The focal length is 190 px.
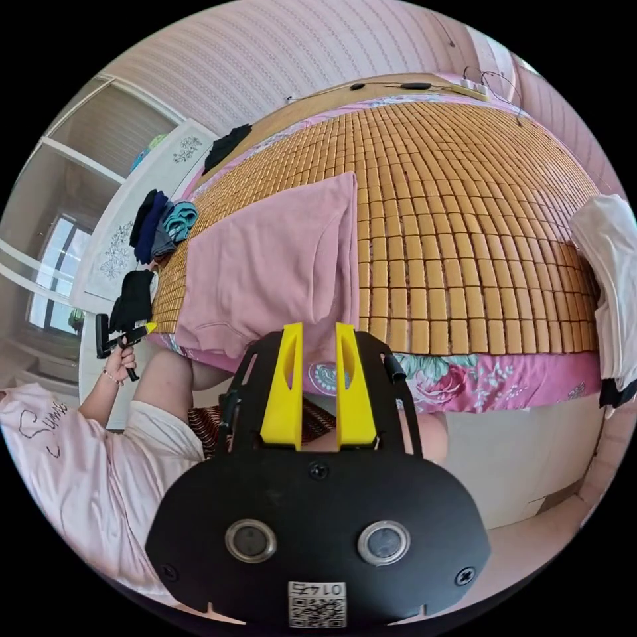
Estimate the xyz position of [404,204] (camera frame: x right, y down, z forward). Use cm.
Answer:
(15.9, -22.6, 28.3)

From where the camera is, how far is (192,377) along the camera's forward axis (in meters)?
0.62

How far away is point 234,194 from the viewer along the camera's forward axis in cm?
63.5

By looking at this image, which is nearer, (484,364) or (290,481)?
(290,481)

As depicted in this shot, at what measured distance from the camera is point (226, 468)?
43 mm

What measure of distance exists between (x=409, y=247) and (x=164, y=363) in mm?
827

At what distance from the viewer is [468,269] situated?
218mm

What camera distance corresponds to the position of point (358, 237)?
1.016 feet

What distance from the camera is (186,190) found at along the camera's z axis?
1.19 meters

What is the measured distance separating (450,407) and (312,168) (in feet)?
2.17

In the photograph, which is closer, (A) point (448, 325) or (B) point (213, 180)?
(A) point (448, 325)

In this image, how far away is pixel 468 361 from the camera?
7.95 inches

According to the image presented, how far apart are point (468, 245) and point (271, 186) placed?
24.00 inches

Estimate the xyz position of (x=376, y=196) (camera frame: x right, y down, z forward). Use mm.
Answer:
(116, -259, 313)

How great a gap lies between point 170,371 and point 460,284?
84.0 centimetres

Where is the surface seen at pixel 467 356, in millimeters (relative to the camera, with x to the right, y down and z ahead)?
(201, 42, 203)

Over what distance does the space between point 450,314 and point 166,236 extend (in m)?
1.20

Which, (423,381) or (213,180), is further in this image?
(213,180)

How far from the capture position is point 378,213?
0.994 ft

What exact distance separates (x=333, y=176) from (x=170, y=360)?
819mm

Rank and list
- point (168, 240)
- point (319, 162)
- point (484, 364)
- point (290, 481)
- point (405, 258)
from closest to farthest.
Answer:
point (290, 481)
point (484, 364)
point (405, 258)
point (319, 162)
point (168, 240)

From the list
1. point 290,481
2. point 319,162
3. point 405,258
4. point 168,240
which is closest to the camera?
point 290,481

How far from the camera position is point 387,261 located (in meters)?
0.28
